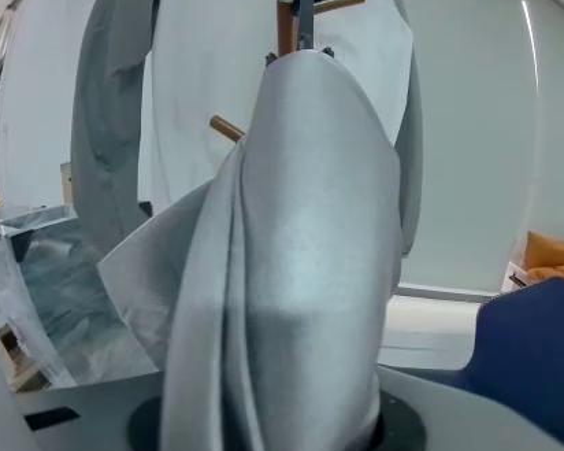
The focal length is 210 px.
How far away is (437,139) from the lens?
734 millimetres

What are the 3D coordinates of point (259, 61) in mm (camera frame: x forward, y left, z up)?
(247, 30, 225)

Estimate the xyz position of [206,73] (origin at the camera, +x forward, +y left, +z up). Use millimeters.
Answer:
(237, 98, 202)

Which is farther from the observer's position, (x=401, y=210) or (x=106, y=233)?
(x=401, y=210)

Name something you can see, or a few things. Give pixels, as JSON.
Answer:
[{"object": "folded grey umbrella", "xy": [279, 311]}]

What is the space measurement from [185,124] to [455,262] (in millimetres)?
1195

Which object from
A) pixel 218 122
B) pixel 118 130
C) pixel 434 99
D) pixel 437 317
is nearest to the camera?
pixel 118 130

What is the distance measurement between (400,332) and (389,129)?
2.861ft

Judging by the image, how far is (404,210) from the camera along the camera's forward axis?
0.349 m

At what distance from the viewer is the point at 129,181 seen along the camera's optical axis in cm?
23.3

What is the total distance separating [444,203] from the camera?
789mm

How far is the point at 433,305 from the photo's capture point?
894 millimetres

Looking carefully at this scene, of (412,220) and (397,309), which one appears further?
(397,309)

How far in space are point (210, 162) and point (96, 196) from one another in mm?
148

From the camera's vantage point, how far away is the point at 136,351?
22.19 inches

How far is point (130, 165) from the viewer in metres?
0.232

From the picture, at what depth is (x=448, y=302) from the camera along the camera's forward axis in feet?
2.975

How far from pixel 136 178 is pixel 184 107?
111 mm
